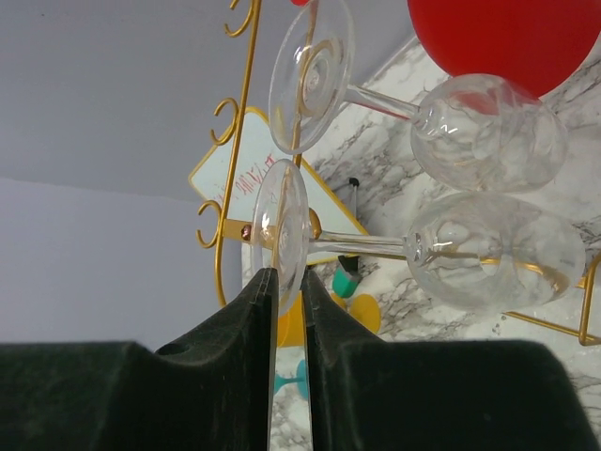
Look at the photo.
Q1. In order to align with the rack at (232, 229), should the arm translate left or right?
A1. Pretty sure it's left.

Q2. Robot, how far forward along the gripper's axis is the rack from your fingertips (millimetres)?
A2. Around 66 millimetres to go.

